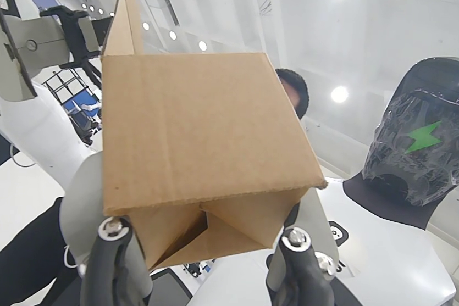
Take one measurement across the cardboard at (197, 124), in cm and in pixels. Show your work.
Physical size ≈ 8.2 cm
Edge pixels: (102, 125), (299, 124)
Size in pixels = sqrt((299 - 102)^2 + (125 - 124)^2) = 197 px
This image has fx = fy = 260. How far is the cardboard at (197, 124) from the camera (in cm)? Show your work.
Distance from the camera = focal length * physical size / size in pixels = 260 * 8.2 / 197 = 10.8 cm
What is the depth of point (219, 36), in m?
5.207
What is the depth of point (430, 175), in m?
0.356
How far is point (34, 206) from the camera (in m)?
2.350
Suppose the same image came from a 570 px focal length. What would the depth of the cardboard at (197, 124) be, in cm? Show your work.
Distance from the camera = focal length * physical size / size in pixels = 570 * 8.2 / 197 = 23.7 cm
